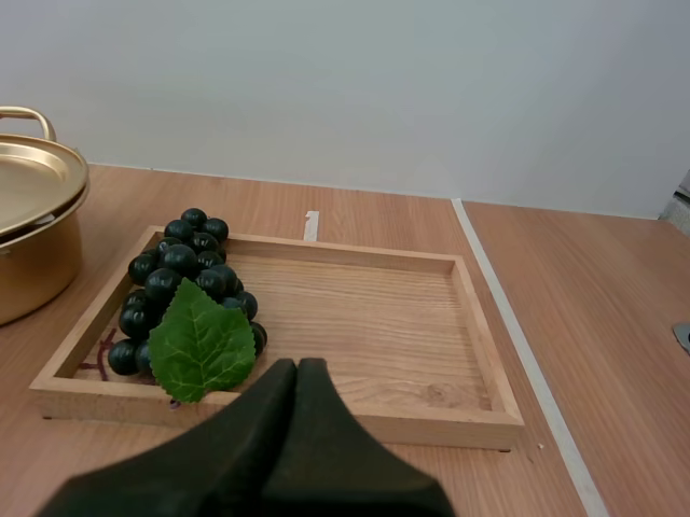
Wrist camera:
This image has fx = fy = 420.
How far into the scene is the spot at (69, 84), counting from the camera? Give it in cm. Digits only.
41.8

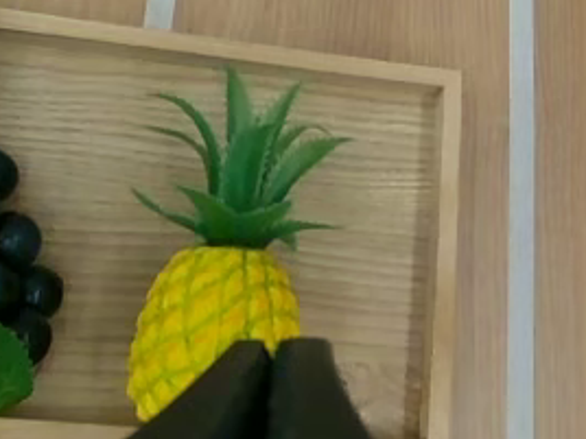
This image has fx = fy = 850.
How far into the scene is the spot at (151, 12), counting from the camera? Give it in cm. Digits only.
37.1

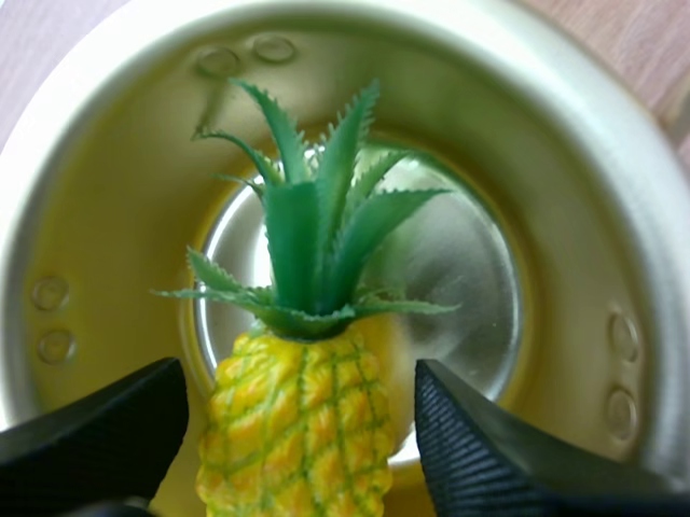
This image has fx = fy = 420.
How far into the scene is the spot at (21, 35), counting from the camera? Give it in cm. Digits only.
18.8

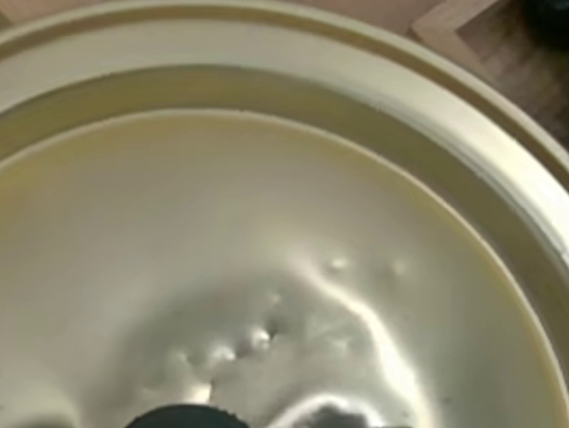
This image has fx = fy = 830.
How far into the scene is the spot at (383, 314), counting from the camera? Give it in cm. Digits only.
14.6

